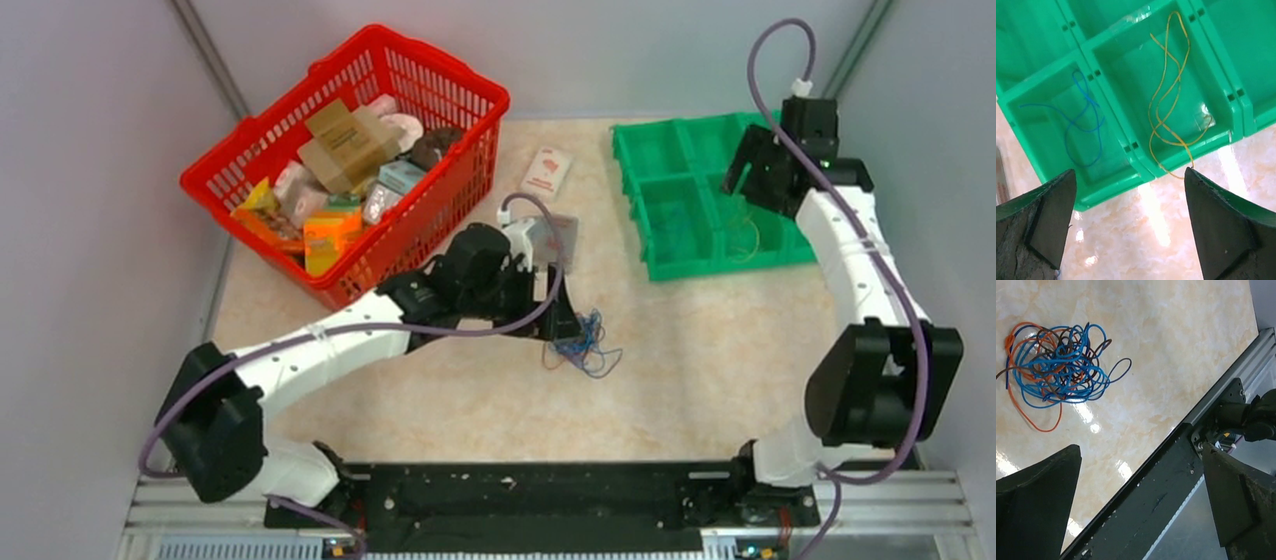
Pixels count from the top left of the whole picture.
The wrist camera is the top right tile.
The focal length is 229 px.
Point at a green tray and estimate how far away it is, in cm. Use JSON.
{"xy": [1125, 140], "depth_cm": 25.5}
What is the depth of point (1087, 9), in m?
0.322
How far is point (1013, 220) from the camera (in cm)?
7.1
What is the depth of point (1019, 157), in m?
0.369
